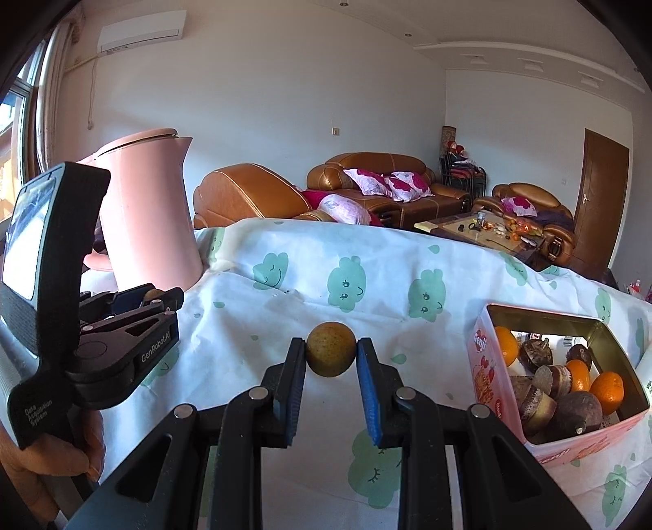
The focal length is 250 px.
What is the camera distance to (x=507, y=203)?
8.609ft

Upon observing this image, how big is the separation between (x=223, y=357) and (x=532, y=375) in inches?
11.50

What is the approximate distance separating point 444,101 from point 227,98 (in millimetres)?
3770

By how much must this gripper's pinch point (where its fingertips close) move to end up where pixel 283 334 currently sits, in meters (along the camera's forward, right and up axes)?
(0.100, -0.043, -0.014)

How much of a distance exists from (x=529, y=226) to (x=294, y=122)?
2.388 m

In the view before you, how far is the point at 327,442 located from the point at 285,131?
2.598 m

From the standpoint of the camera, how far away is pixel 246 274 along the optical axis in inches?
12.20

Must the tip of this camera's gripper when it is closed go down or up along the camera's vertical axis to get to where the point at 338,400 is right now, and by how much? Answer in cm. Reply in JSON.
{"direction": "down", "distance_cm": 5.2}

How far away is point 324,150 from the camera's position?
2.510 metres

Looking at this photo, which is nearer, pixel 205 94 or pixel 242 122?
pixel 205 94

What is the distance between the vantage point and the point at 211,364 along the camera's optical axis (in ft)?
0.626

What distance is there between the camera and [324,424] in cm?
15.3

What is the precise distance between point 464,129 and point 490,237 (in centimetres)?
323.2

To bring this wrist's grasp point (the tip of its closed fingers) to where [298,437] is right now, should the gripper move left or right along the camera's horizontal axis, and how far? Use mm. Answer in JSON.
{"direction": "left", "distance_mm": 21}

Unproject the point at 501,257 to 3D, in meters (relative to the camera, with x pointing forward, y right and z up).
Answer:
(0.247, 0.207, 0.028)

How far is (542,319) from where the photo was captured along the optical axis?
19.2cm

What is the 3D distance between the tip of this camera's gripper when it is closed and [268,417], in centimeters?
6.2

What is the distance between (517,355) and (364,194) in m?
2.172

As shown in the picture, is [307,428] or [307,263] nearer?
[307,428]

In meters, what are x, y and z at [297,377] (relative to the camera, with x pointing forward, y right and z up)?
(0.094, -0.012, -0.038)

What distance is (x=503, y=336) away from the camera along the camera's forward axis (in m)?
0.180

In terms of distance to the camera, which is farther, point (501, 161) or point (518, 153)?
point (501, 161)

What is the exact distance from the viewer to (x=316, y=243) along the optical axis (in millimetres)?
299

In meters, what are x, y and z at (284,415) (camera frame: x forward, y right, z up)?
(0.071, -0.014, -0.043)

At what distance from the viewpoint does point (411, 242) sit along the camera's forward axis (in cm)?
27.8

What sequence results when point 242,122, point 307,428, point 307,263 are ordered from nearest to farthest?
point 307,428 < point 307,263 < point 242,122

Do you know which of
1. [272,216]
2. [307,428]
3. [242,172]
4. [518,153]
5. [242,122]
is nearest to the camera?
[307,428]
